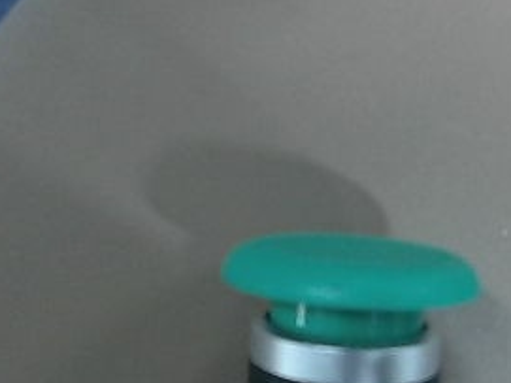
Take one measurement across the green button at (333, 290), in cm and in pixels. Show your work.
Real size ≈ 3.6 cm
Edge pixels: (244, 290), (478, 290)
Size in the image = 478 - 244 = 234 px
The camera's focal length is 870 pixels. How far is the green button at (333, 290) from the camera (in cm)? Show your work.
Depth = focal length · real size / size in the image = 870 · 3.6 / 234 = 13.4 cm
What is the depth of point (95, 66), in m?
0.142
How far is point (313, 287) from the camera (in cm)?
12.4
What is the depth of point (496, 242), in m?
0.160
